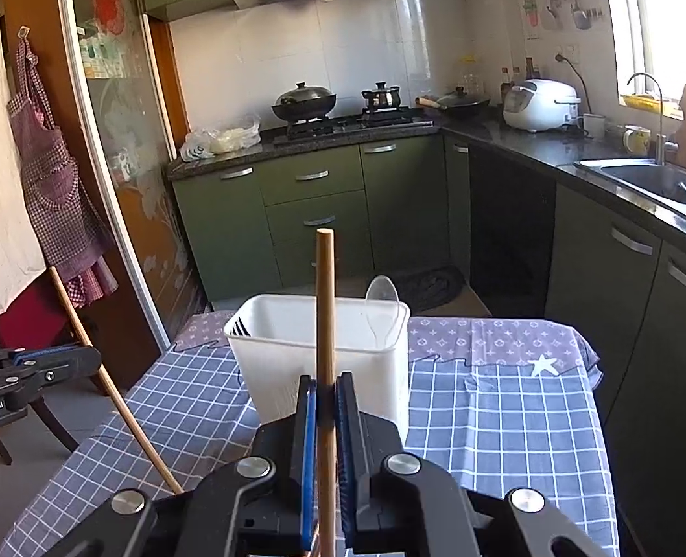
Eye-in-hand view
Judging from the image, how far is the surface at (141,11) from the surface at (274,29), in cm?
approx. 74.5 cm

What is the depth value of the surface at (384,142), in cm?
approx. 172.6 cm

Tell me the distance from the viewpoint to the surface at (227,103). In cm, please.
approx. 202.6 cm

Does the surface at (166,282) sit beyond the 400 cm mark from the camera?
no

